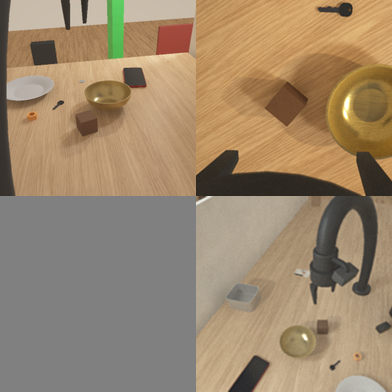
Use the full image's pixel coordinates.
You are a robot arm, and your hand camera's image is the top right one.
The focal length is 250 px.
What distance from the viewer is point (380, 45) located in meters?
0.360

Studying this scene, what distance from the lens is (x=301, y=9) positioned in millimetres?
364

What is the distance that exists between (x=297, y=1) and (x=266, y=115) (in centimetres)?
18.2

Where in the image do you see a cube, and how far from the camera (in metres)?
[286, 104], 0.356 metres

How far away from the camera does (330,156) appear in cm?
41.1

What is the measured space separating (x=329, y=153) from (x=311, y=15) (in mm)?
222

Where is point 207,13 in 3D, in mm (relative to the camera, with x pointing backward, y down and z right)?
(-385, -127, -130)

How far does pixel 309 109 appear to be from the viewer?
397 mm

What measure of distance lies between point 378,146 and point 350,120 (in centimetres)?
5.8

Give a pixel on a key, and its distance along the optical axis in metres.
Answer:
(339, 10), 0.353 metres

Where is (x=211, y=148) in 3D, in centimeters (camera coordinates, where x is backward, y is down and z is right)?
(-43.7, 8.7, -14.1)

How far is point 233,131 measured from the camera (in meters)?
0.424

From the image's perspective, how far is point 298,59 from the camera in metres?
0.381

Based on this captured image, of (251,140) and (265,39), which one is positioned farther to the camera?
(251,140)

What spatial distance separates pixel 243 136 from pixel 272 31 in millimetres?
179

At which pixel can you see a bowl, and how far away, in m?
(376,111), 0.379 m

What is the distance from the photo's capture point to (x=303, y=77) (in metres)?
0.387

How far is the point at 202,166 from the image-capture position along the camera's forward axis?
448mm

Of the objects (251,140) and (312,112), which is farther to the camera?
(251,140)
